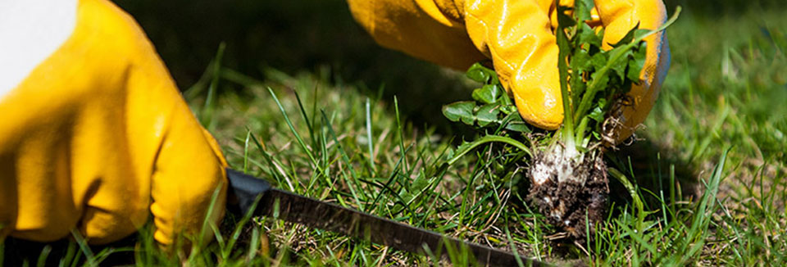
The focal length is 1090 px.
Where along the depth axis is point (70, 226), counting from the camera (centimetres)? A rough figure will do. Format: JSON
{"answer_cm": 55}

Find the depth of the clump of soil. (Unit: centimetres) A rough figure will do. Format: JSON
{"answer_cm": 57}

Give the depth of point (472, 207) relative to the camera. (Unit: centimetres) A rough figure will do. Format: JSON
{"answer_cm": 63}

